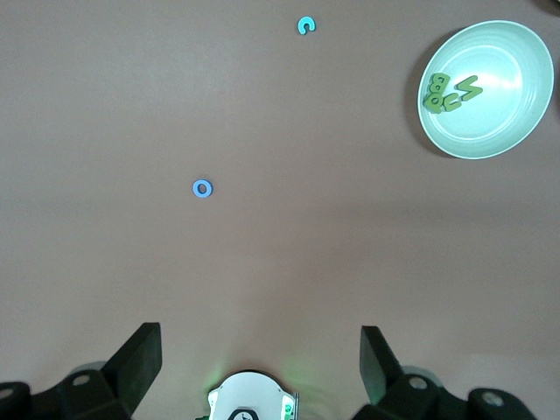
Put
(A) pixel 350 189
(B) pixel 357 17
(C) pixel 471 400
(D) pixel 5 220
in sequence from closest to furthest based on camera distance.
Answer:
(C) pixel 471 400, (B) pixel 357 17, (A) pixel 350 189, (D) pixel 5 220

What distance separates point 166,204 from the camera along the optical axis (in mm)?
612

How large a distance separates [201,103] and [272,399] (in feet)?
1.944

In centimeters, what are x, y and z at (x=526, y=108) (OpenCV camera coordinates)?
(38.0, -16.5, 52.4)

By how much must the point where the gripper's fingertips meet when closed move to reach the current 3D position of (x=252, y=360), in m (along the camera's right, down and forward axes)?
(-0.054, 0.249, 0.551)

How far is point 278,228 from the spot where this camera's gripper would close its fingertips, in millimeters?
455

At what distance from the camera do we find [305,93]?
1.787 feet

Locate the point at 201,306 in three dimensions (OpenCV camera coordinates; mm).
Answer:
(-162, 186, 677)

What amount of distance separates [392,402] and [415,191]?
0.536m

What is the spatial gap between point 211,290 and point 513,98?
0.616 metres

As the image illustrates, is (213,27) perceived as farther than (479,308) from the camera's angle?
No

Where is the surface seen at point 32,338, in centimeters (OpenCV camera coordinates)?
(-53.6, 26.7, 72.1)

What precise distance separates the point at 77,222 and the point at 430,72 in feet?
2.174

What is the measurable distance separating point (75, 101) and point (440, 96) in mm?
593

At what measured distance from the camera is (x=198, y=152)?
581mm

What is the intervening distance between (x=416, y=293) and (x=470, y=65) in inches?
15.92

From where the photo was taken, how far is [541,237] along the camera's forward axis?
60.3 centimetres

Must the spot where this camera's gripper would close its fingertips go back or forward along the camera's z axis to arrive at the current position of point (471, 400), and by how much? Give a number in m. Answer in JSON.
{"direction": "back", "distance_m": 0.063}

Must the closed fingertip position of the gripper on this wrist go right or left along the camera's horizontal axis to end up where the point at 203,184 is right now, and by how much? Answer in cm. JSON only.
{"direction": "left", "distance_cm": 12.9}

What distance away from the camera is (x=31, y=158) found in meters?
0.596

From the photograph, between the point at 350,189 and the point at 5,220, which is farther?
the point at 5,220

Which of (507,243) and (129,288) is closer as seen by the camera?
(507,243)

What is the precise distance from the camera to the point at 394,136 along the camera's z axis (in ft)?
1.838

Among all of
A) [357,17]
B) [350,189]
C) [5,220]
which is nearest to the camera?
[357,17]

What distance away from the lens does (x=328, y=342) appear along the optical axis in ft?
2.267

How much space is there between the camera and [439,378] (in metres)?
0.709

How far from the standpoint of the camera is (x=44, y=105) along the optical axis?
0.566m
